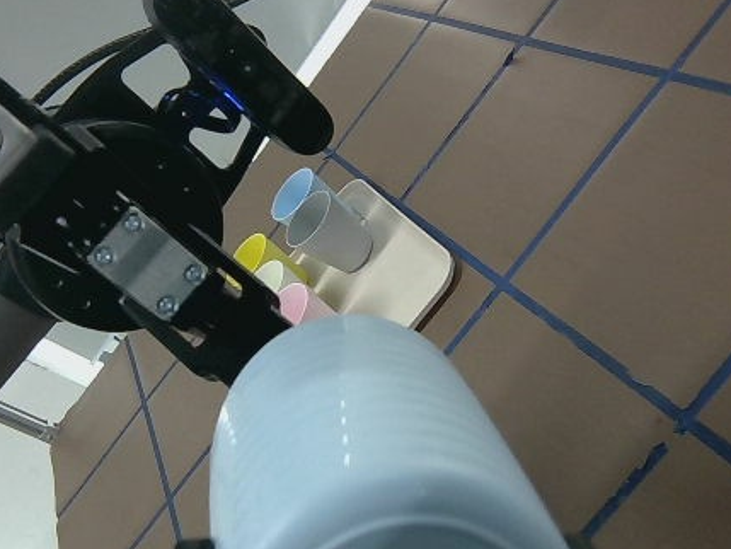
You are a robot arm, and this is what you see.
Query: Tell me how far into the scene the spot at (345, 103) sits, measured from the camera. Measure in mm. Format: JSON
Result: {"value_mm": 1210}
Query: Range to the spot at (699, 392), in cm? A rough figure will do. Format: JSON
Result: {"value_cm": 55}
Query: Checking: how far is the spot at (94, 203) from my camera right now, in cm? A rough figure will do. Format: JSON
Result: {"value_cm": 22}
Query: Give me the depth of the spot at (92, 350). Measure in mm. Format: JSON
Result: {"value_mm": 1771}
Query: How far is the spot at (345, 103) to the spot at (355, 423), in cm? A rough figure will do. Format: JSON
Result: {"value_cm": 112}
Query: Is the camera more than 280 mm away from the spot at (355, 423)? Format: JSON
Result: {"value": false}
